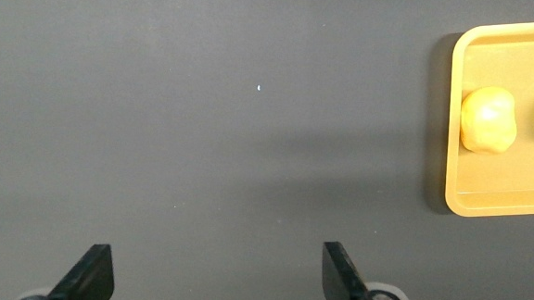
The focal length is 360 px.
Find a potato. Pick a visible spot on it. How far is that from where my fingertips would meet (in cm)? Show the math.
Where the fingertips would meet: at (218, 266), depth ≈ 16.4 cm
Potato: at (488, 120), depth ≈ 46.0 cm
Forward = object depth − fingertip depth = 46.0 − 16.4 = 29.6 cm
Right of the fingertips ≈ 32.9 cm
Down from the fingertips ≈ -7.5 cm
Straight-line distance = √(forward² + right² + down²) = √(29.6² + 32.9² + (-7.5)²) = 44.9 cm
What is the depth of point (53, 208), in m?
0.555
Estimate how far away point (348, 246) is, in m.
0.553
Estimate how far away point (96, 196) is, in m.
0.549
